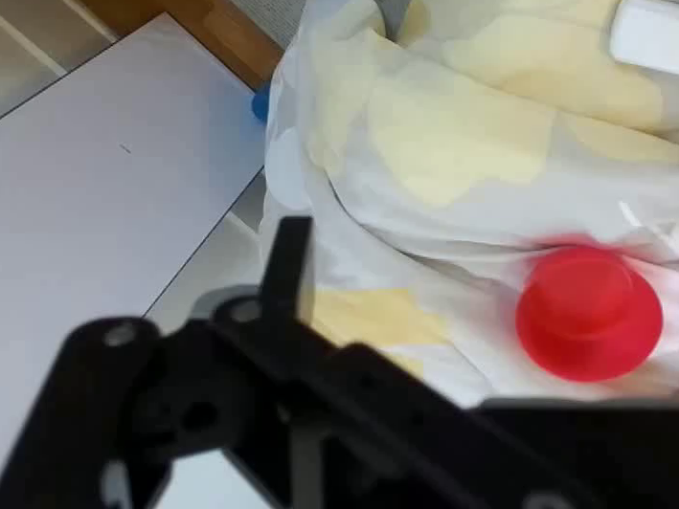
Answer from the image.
Input: What sign is the red cup at (589, 316)'s horizontal offset from centre if rightward counts as positive, positive or negative?
Output: Positive.
Input: With x growing to the right, is centre_x minus the red cup at (589, 316)'s x less than zero?
Output: Yes.
